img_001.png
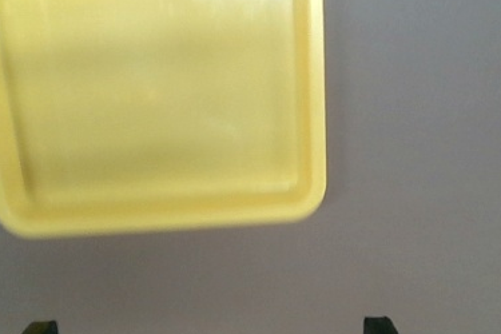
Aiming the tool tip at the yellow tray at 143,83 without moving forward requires 0.087 meters to the left and 0.074 meters up.
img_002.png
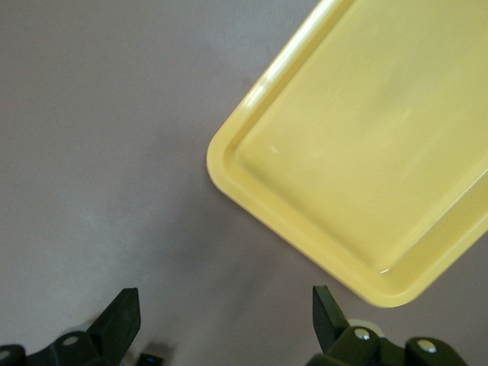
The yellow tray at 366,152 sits 0.206 meters from the gripper's fingertips.
